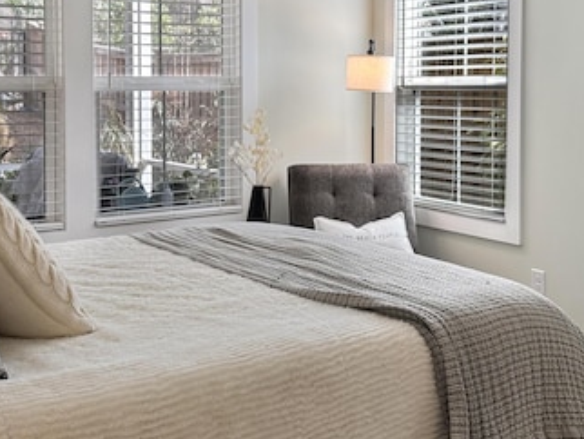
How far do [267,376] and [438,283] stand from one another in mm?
708

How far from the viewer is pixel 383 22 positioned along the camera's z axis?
5.10 m

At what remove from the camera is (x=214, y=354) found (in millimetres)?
1757

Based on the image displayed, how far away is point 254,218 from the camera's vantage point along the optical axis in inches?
180

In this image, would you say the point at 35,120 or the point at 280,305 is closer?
the point at 280,305

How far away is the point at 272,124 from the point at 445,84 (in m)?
0.95

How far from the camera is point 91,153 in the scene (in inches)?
168

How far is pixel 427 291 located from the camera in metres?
2.20

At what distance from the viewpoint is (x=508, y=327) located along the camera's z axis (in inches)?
81.4

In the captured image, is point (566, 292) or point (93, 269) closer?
point (93, 269)

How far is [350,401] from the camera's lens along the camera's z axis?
5.97 ft

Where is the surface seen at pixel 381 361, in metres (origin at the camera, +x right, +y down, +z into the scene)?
(0.19, 0.30, 1.88)

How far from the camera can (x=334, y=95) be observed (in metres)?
5.05

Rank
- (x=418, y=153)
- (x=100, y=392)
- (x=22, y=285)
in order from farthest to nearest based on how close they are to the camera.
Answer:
(x=418, y=153)
(x=22, y=285)
(x=100, y=392)

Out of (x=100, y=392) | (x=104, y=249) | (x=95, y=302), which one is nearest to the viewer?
(x=100, y=392)

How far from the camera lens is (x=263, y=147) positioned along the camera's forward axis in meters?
4.68

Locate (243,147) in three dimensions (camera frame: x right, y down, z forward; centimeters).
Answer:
(-26, -38, 472)

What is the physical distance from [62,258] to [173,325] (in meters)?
0.83

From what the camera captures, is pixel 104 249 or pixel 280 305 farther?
pixel 104 249

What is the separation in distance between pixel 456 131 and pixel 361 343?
304 cm

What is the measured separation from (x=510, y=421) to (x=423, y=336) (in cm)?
27

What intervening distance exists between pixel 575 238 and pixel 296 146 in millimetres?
1588

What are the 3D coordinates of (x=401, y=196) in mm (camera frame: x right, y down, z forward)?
(570, -120, 4644)
